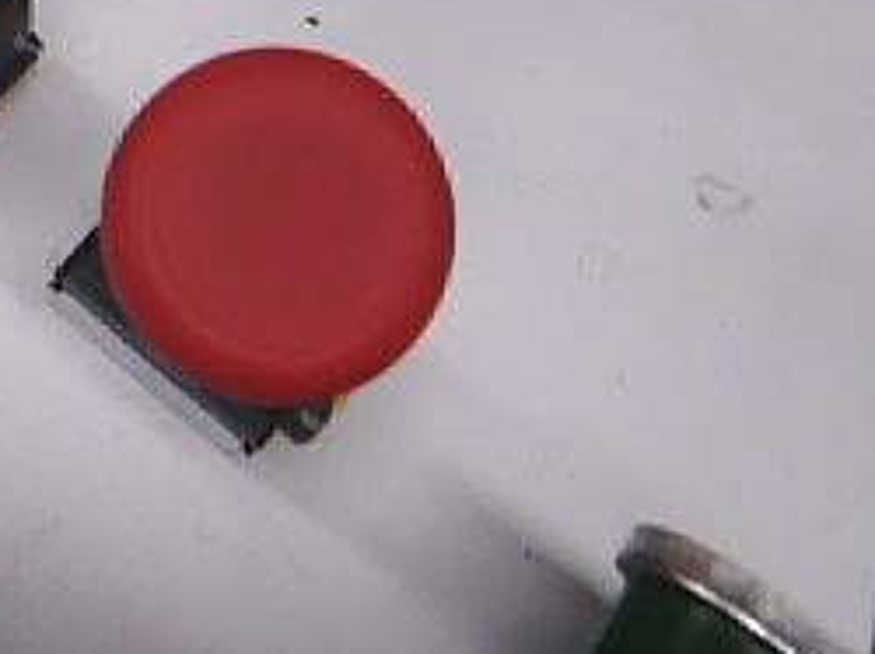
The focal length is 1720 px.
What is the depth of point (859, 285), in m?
0.273
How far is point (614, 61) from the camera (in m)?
0.273
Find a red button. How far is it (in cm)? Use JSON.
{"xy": [274, 222], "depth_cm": 18.4}
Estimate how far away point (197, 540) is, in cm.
24.8
